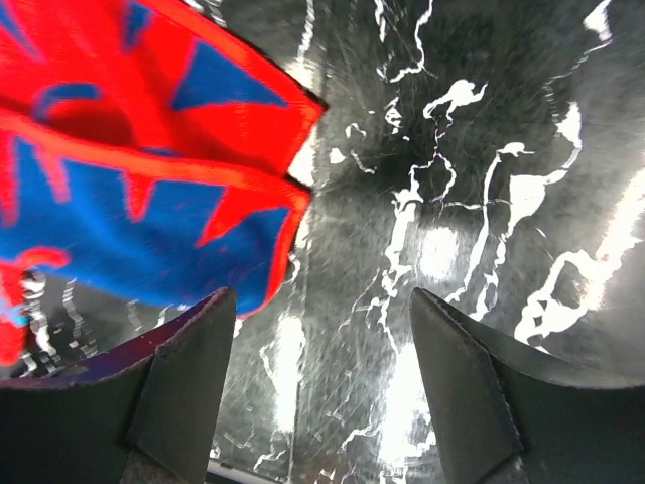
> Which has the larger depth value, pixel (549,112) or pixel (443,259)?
pixel (443,259)
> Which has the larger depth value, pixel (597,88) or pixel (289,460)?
pixel (289,460)
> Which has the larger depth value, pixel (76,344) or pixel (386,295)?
pixel (76,344)
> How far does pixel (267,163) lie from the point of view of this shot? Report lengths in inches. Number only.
7.1
